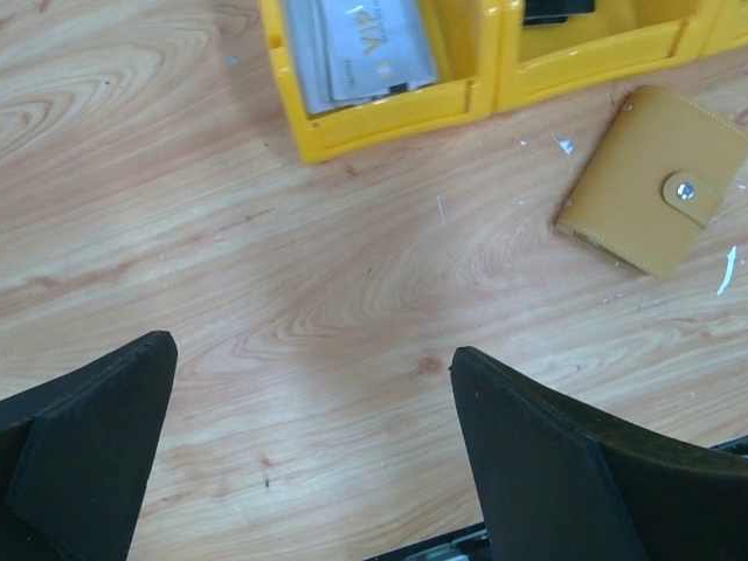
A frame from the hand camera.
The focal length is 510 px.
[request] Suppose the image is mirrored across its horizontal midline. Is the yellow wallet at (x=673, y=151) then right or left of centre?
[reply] right
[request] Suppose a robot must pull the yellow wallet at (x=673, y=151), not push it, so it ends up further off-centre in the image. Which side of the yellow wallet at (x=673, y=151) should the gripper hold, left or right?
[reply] right
